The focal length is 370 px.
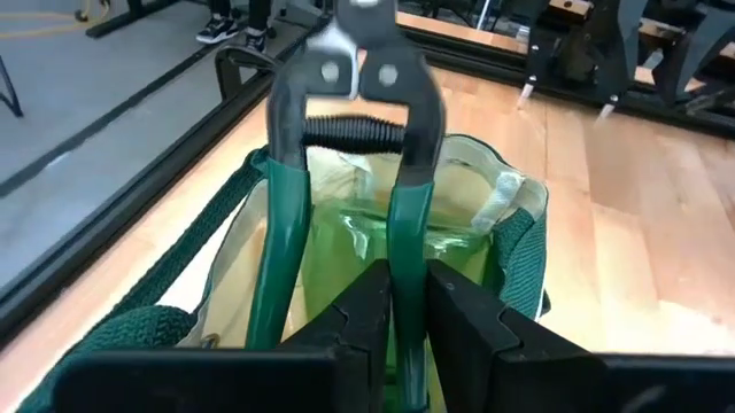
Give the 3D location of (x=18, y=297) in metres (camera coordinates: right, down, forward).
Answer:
(-0.231, 0.058, 0.242)

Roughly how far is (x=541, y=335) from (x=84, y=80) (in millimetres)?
2539

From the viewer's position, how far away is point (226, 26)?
2393 mm

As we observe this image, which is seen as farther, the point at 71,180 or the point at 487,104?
the point at 71,180

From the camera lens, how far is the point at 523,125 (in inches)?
18.47

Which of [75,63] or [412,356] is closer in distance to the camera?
[412,356]

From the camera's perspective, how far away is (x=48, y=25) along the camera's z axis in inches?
90.78

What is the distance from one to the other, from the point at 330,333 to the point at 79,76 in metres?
2.568

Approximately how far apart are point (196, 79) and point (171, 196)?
2.011 metres

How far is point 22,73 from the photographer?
76.23 inches

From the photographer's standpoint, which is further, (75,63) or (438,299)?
(75,63)

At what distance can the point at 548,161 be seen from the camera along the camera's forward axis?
424 millimetres

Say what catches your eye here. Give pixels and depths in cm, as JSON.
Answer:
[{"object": "metal pruning shears", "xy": [343, 126], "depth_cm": 10.7}]

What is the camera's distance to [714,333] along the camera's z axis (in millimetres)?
295

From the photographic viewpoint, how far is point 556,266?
0.324m

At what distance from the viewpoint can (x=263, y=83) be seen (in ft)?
1.494

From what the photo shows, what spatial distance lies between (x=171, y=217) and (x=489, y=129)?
363mm

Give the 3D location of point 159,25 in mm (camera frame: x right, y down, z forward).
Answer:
(-1410, -1228, 2448)
